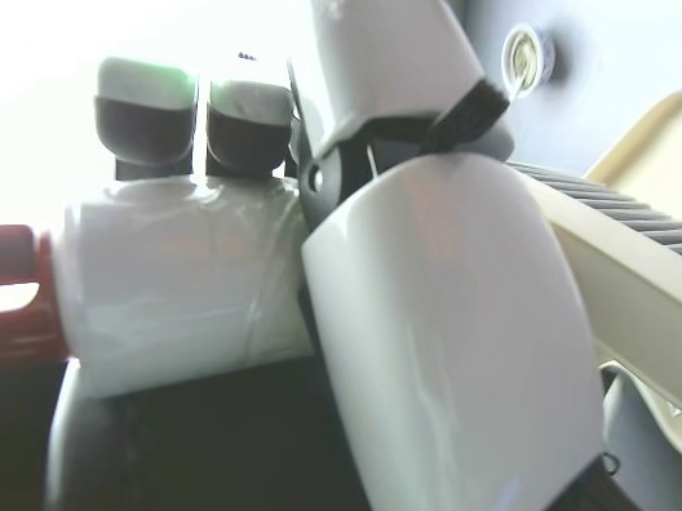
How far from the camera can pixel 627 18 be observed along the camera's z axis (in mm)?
208

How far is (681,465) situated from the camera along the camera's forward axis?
236 mm

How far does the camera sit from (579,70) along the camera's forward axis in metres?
0.247

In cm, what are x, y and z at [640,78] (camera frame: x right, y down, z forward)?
(15.8, -9.5, 20.8)

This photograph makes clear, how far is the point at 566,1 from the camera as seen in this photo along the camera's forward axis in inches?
9.59

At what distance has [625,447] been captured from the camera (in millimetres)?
281

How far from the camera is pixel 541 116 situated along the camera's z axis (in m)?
0.288

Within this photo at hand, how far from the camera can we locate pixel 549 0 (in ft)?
0.841

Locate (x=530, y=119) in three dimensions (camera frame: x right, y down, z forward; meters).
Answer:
(0.139, -0.101, 0.299)

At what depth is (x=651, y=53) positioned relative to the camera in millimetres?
199

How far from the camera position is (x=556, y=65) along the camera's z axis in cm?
26.4

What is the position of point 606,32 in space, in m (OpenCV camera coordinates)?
(0.148, -0.125, 0.222)
